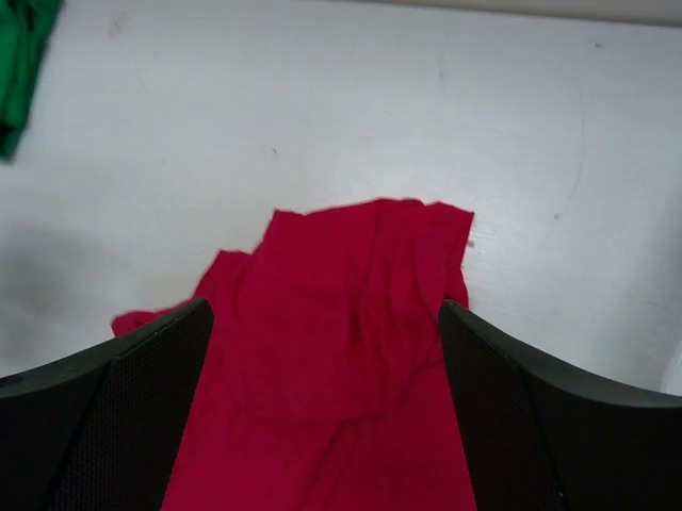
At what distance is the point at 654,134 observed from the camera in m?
0.334

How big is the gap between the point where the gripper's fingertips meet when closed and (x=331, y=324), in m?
0.208

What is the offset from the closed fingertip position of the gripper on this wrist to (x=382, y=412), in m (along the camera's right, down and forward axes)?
(0.039, 0.106, 0.189)

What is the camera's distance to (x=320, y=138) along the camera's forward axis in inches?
15.71

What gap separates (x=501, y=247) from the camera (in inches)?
13.74

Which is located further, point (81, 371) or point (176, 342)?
point (176, 342)

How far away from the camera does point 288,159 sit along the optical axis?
15.89 inches

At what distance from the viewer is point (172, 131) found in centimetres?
43.8

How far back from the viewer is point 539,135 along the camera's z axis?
1.162ft

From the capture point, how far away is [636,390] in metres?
0.073

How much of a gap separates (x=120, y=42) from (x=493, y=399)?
21.70 inches

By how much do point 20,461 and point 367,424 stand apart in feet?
0.998

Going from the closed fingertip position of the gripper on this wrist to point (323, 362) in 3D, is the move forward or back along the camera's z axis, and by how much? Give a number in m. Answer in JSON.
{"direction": "forward", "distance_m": 0.200}

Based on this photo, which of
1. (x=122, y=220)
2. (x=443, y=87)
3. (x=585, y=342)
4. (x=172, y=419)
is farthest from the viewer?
(x=122, y=220)

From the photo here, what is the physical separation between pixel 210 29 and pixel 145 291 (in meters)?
0.288

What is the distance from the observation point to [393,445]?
1.095ft

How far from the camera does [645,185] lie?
330 mm

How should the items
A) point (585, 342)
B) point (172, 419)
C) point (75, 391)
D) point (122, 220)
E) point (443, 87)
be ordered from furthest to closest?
1. point (122, 220)
2. point (443, 87)
3. point (585, 342)
4. point (172, 419)
5. point (75, 391)

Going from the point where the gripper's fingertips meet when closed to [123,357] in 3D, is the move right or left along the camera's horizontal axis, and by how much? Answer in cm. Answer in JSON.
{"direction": "left", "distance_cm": 4.2}

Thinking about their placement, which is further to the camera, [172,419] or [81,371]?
[172,419]

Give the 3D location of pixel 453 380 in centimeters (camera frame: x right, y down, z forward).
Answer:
(3.6, 3.8, 13.2)

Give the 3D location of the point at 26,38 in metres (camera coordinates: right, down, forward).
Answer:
(-0.371, -0.263, 0.486)

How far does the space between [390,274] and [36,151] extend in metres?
0.434

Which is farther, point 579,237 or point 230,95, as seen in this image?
point 230,95

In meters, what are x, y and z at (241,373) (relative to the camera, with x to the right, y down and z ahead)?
(-0.086, 0.096, 0.359)

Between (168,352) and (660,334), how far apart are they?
355 mm

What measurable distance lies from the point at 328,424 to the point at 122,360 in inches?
11.02
